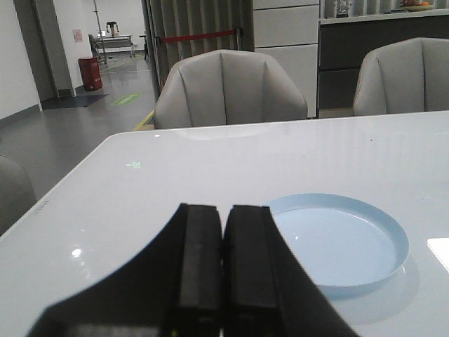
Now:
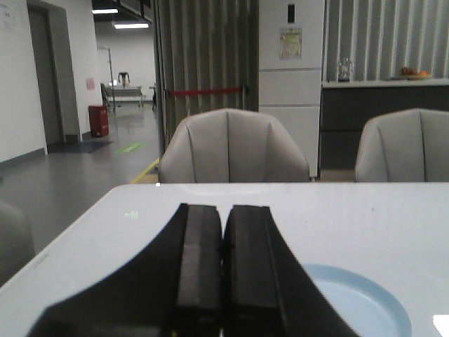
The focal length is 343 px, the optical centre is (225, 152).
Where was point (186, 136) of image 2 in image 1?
[180, 80]
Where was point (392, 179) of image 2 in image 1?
[391, 110]
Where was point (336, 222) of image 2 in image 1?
[334, 154]
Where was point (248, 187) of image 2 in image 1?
[245, 127]
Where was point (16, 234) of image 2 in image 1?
[16, 185]
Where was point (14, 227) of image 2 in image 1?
[12, 178]
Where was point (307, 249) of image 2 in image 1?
[306, 181]
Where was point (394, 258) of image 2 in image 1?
[392, 184]
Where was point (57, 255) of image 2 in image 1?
[58, 201]
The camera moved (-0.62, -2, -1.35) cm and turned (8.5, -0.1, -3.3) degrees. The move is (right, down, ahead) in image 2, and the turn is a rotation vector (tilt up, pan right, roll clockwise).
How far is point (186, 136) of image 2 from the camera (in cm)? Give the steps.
Same point in image 1: (180, 80)
Lens distortion: small
Without the rotation = (180, 80) rotated by (-8.5, 0.1, 3.3) degrees = (184, 129)
Parallax in y = 129 - 136 = -7 px, too small to triangulate
Depth: about 116.0 cm
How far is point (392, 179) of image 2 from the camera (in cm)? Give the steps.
Same point in image 1: (391, 110)
Lens distortion: small
Without the rotation = (391, 110) rotated by (-8.5, 0.1, 3.3) degrees = (392, 171)
Parallax in y = 171 - 179 = -8 px, too small to triangulate
Depth: about 105.4 cm
